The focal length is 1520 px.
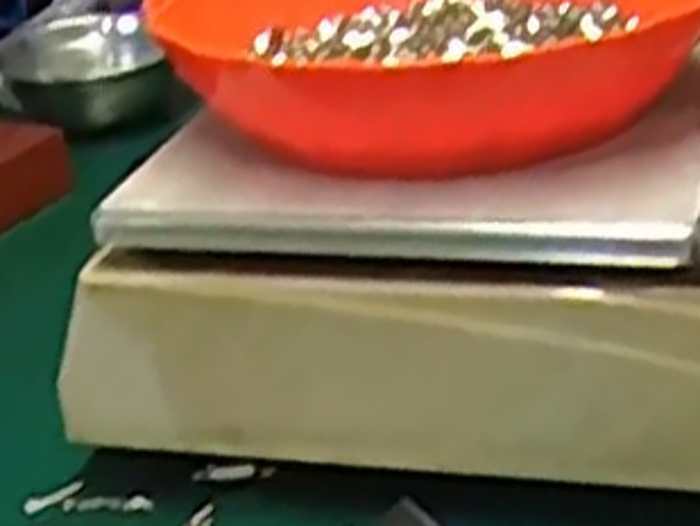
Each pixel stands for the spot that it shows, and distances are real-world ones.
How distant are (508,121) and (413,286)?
0.062 meters

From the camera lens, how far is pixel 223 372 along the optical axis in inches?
20.47

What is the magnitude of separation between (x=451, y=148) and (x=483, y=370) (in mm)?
73

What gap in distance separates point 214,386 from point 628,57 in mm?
178

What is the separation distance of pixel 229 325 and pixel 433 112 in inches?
4.07

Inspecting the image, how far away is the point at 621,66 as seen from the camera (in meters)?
0.472

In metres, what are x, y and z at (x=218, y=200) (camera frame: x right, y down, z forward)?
(-0.044, -0.021, 0.511)

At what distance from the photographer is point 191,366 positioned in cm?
52.3

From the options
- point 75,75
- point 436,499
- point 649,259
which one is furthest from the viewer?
point 75,75

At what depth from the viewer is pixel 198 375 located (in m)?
0.523

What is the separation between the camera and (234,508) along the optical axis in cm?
54.2

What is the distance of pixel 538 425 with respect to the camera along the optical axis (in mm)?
499

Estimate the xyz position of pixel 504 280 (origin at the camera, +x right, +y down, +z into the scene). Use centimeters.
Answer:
(4.9, 0.5, 48.0)

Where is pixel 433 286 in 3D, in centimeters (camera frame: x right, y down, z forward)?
(2.7, 0.8, 48.8)

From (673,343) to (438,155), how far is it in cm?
9.6

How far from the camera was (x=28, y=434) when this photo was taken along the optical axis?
0.608 m

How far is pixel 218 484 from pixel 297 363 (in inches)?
3.07

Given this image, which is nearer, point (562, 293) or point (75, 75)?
point (562, 293)

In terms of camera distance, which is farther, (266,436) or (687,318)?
(266,436)

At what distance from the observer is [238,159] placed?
0.558 metres

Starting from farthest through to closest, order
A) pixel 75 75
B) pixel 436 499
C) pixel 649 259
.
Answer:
pixel 75 75, pixel 436 499, pixel 649 259

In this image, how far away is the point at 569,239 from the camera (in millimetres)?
468

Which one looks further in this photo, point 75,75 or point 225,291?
point 75,75
